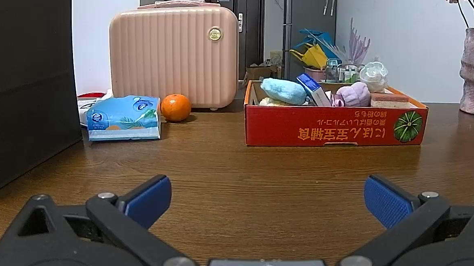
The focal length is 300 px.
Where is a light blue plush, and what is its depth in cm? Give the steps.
Location: (289, 92)
Edge pixels: (261, 84), (306, 96)
Span in the image = √((306 − 261)² + (96 − 84)²) = 47 px
Actual span ≈ 8.4 cm
Distance from the camera = focal length × actual span / span in the image = 300 × 8.4 / 47 = 53.6 cm
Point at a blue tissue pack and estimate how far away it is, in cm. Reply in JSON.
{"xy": [118, 118], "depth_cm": 47.7}
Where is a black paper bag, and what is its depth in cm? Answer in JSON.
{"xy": [12, 114], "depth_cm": 31.4}
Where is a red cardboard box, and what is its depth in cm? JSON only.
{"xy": [269, 125], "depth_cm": 49.1}
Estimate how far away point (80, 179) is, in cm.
35.0
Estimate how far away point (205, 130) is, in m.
0.572
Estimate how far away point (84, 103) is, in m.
0.726
